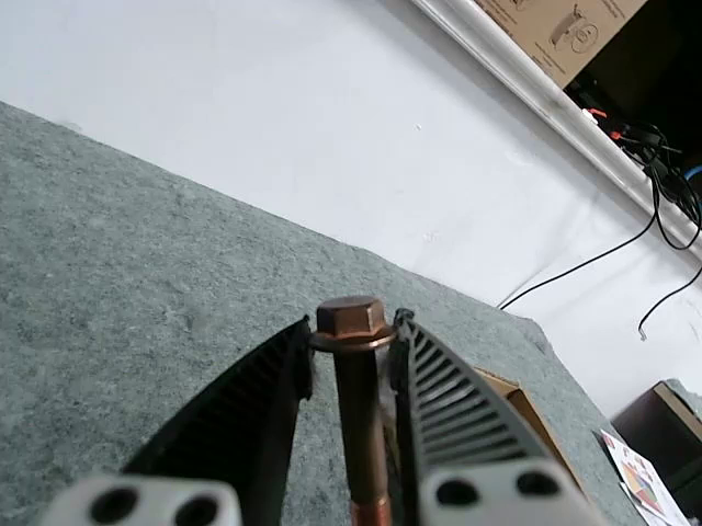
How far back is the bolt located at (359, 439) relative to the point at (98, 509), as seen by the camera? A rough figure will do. 5 centimeters
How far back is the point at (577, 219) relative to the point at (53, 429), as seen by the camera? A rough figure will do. 48 centimeters
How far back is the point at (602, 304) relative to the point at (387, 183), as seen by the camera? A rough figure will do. 30 centimeters
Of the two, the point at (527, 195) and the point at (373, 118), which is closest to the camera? The point at (373, 118)
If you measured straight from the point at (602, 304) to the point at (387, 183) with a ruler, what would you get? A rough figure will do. 51 centimeters
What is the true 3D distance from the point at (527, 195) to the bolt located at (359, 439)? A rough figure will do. 56 centimeters
